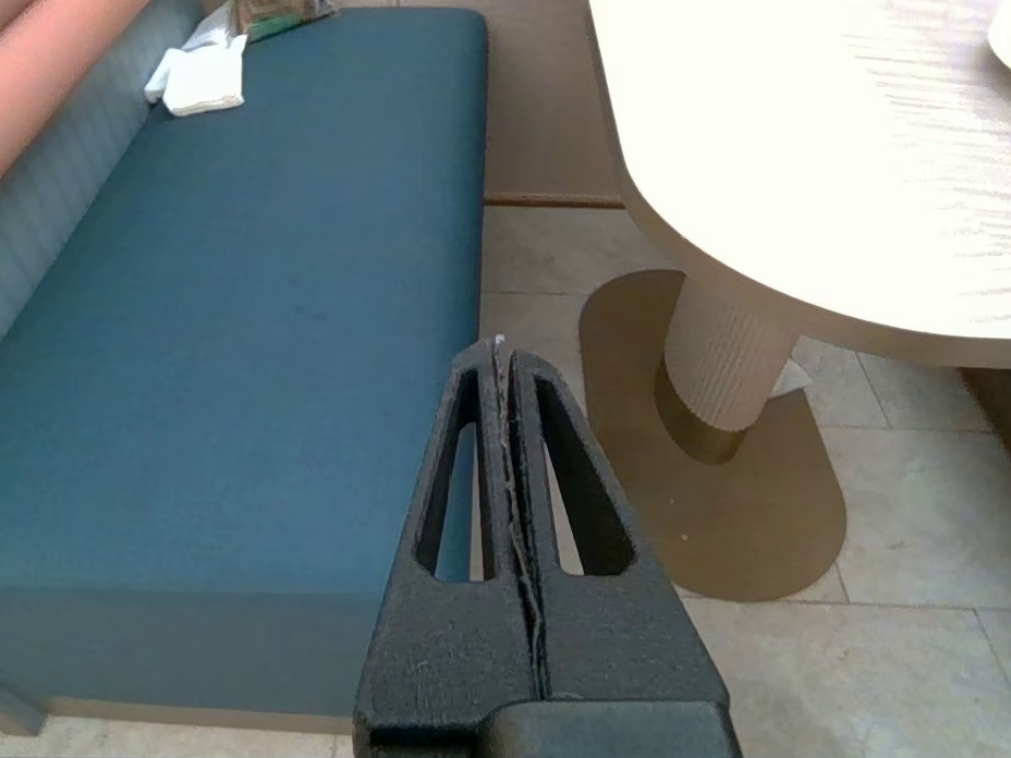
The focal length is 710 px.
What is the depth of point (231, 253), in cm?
85.3
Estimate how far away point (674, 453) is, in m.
1.095
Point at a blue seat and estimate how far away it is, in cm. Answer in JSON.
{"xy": [132, 542], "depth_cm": 60.3}
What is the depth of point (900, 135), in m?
0.451
